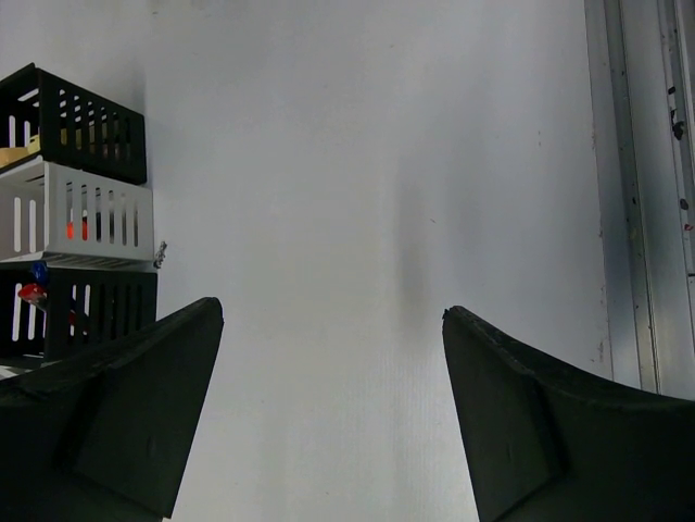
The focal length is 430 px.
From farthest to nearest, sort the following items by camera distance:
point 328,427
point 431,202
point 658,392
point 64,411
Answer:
point 328,427 → point 431,202 → point 658,392 → point 64,411

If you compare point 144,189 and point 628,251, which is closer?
point 628,251

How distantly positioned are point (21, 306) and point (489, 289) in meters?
0.394

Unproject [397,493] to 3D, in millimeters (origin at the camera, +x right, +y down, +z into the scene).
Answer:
(37, 169, 315)

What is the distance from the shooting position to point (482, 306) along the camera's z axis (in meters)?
0.300

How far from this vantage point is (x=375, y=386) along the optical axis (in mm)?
327

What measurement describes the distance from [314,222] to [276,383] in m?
0.140

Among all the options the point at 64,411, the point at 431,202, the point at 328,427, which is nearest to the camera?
the point at 64,411

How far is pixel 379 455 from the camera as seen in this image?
1.057ft

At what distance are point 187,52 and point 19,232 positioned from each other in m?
0.235

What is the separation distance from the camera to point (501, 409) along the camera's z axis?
0.095 meters

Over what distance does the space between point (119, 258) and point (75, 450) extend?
0.363 meters

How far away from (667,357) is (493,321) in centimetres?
10.3

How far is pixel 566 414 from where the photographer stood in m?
0.067

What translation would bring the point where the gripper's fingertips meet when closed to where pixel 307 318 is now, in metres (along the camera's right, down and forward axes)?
(-0.027, 0.027, 0.205)

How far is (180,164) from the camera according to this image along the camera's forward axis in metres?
0.423

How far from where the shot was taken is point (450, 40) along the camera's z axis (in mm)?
321

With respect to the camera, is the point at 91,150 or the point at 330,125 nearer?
the point at 330,125

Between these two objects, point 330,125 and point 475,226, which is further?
point 330,125

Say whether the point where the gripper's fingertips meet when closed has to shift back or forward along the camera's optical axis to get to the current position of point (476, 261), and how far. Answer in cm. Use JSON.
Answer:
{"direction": "forward", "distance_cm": 15.4}

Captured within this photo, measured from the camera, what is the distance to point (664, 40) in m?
0.269

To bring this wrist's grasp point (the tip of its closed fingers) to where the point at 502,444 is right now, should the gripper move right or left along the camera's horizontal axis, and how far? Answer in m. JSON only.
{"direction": "right", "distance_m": 0.040}

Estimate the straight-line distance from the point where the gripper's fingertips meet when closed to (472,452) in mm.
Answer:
63

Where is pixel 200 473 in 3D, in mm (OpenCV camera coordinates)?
(-135, 192, 389)

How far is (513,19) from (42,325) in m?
0.461

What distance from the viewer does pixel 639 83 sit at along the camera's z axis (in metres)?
0.272

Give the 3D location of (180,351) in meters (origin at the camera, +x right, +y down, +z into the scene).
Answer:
(-0.045, 0.024, 0.115)
